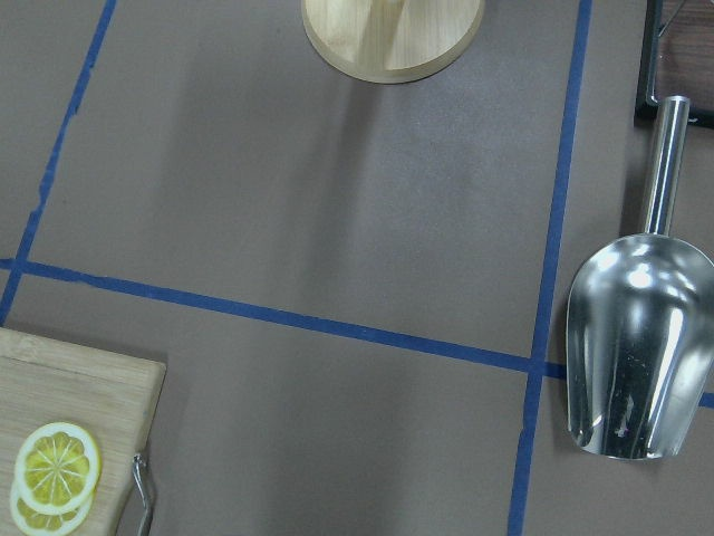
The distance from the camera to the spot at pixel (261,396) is 15 inches.
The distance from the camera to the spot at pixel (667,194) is 13 inches.
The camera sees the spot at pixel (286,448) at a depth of 14 inches.
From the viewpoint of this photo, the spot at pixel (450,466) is 14 inches away.
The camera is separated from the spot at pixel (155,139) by 17 inches.
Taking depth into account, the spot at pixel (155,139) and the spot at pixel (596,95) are 14 inches apart.
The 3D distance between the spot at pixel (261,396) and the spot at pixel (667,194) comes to 12 inches.
